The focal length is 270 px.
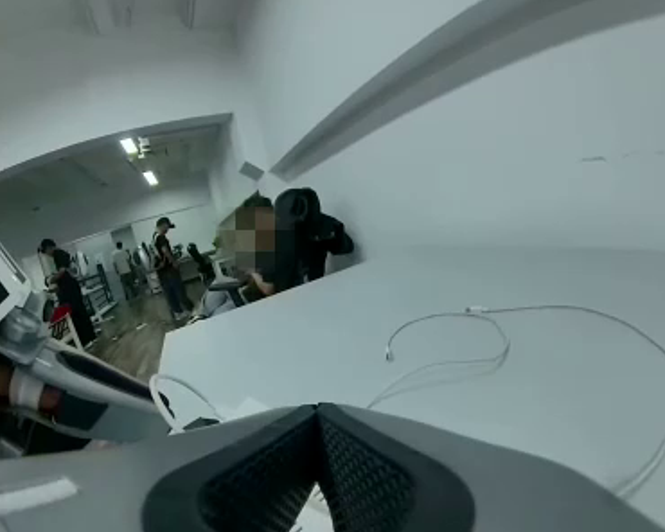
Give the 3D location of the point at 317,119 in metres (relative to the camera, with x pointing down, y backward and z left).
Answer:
(-0.888, -1.520, 0.088)

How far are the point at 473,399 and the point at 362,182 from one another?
4.946 ft

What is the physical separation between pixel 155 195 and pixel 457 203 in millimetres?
5839

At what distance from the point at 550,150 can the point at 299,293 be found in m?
0.933

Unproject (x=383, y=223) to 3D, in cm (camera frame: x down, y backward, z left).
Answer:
(-24.7, -155.0, -29.9)

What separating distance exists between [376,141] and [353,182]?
0.352m

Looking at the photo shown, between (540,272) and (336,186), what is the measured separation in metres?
1.530

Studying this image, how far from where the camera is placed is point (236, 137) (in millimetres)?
2562

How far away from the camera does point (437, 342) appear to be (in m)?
0.391

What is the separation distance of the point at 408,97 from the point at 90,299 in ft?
20.854

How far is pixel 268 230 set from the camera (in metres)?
1.625

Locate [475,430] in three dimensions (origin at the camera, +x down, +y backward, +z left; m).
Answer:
(0.157, -0.218, -0.139)

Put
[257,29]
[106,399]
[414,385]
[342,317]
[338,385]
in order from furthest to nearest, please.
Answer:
[257,29]
[342,317]
[338,385]
[414,385]
[106,399]

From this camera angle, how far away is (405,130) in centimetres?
119.1

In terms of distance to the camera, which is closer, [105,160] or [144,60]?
[144,60]

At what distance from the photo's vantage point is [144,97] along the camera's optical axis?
199.3cm

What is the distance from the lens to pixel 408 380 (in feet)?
1.060

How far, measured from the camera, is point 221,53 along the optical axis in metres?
2.285

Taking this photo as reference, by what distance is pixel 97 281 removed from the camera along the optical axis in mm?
4517

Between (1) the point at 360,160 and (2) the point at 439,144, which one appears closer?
(2) the point at 439,144

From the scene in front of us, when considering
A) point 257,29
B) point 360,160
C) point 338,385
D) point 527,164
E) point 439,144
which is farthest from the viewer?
point 257,29

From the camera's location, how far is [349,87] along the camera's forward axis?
1.179m
